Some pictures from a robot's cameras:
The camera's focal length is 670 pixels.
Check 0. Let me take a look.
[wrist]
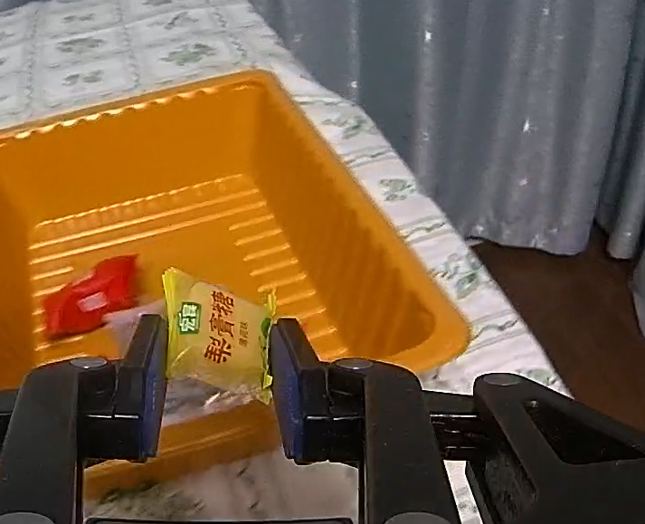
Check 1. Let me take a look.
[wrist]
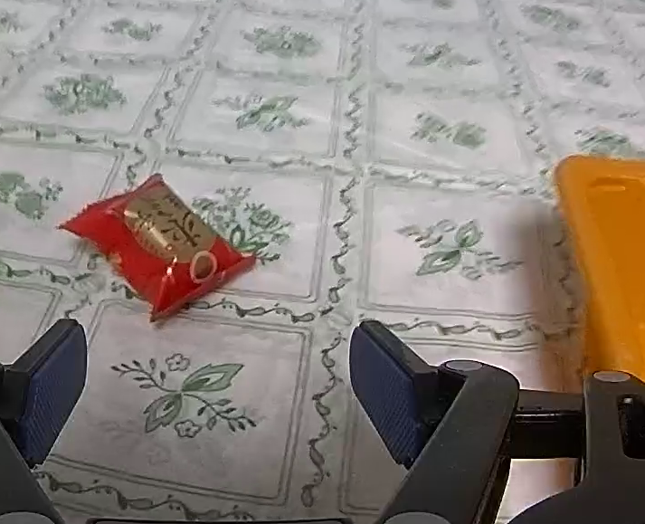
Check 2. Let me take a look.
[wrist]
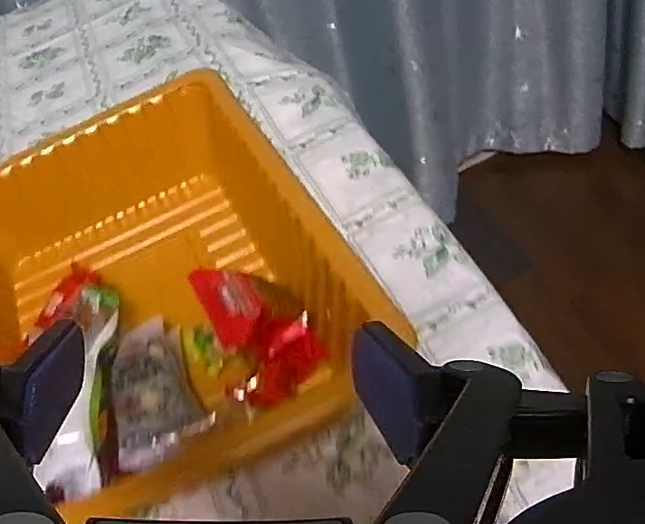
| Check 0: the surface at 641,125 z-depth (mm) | 1271 |
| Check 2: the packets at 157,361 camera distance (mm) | 337 |
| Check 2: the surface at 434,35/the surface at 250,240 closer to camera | surface at 250,240 |
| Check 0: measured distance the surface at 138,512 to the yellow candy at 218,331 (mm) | 174 |
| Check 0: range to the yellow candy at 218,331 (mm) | 143 |
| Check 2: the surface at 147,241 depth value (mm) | 429 |
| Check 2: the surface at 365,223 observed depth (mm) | 403 |
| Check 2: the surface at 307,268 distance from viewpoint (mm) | 332 |
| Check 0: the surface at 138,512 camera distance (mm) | 277 |
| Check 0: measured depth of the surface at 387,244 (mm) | 308 |
